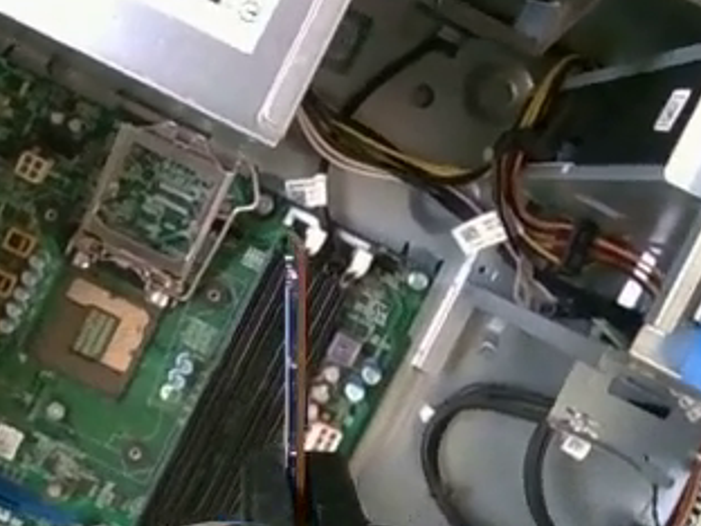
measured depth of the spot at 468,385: 399 millimeters
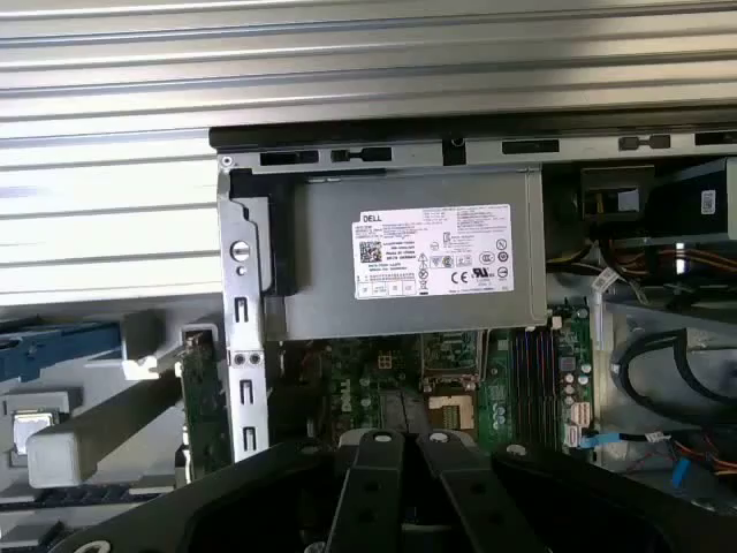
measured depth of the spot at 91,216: 375 millimeters
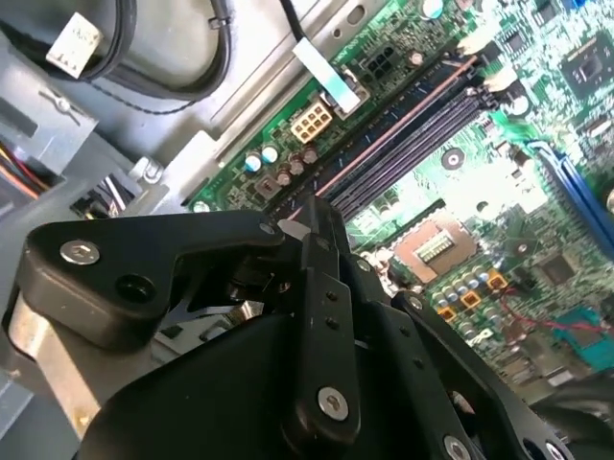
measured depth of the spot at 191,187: 214 millimeters
